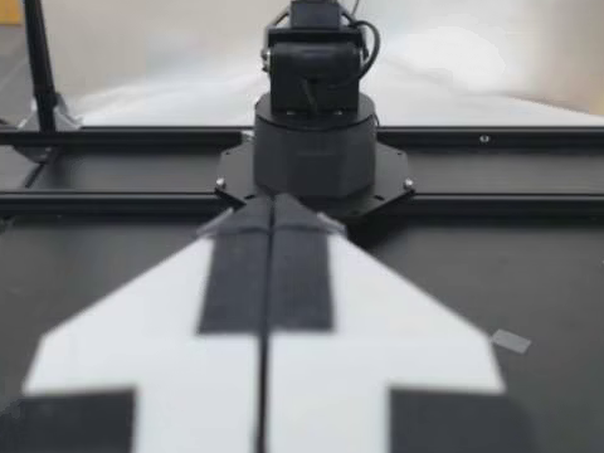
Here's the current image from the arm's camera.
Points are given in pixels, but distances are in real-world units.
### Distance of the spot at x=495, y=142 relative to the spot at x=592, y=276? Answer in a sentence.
A string stretched from the spot at x=592, y=276 to the spot at x=495, y=142 would measure 27.8 centimeters.

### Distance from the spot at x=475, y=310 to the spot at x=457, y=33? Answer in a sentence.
The distance from the spot at x=457, y=33 to the spot at x=475, y=310 is 46.9 centimeters.

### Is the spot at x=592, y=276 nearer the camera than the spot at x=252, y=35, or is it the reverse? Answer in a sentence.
For the spot at x=592, y=276 versus the spot at x=252, y=35, closer to the camera is the spot at x=592, y=276.

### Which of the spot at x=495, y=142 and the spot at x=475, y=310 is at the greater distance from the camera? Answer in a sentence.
Of the spot at x=495, y=142 and the spot at x=475, y=310, the one sitting further away is the spot at x=495, y=142.

